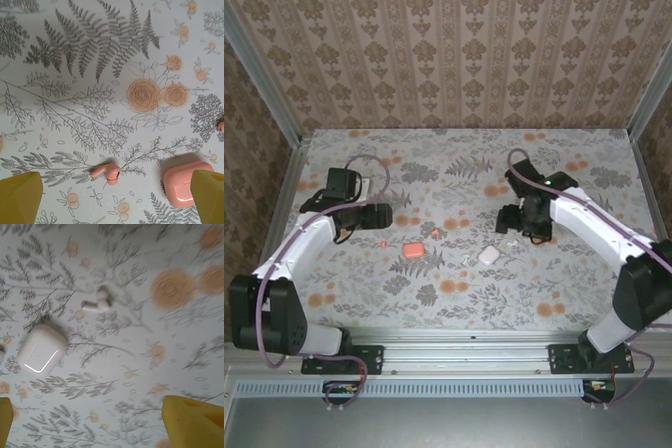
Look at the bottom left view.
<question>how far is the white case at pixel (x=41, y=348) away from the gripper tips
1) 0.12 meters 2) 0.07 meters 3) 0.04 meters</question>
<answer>1</answer>
